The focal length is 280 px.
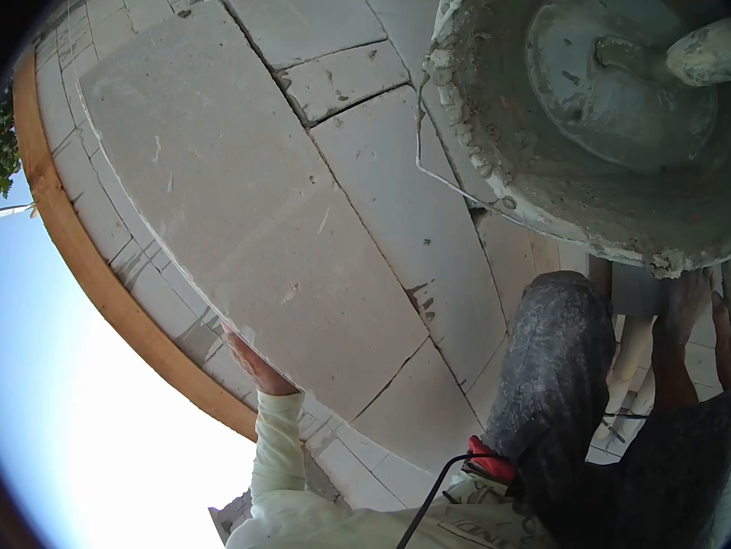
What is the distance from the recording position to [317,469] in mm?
1203

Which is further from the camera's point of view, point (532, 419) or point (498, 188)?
point (532, 419)

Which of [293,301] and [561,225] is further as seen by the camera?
[293,301]

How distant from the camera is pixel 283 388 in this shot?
1.085 feet

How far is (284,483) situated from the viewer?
31.0cm

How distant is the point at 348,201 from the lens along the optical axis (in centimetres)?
32.9

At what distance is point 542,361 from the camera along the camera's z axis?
226 mm

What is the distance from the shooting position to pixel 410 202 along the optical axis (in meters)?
0.387

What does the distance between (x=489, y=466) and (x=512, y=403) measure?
0.490ft

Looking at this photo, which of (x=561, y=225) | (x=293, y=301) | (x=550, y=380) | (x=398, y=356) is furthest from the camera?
(x=398, y=356)

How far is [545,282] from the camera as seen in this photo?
0.252 meters

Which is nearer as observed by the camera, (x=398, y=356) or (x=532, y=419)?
(x=532, y=419)

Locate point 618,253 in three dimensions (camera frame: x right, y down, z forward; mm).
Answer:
(160, -14, 124)

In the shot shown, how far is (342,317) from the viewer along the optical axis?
0.347 metres

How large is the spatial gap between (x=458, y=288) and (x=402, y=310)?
136mm

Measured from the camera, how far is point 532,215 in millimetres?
169

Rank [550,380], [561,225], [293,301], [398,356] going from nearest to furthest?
[561,225]
[550,380]
[293,301]
[398,356]

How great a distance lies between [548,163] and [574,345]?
6.50 inches

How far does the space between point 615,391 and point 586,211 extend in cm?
64.1

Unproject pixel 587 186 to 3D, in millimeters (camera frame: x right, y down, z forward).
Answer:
(174, -71, 162)

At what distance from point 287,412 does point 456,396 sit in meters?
0.378

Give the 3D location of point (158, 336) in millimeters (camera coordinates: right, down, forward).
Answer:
(-864, 250, 903)

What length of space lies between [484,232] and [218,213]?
45.3cm
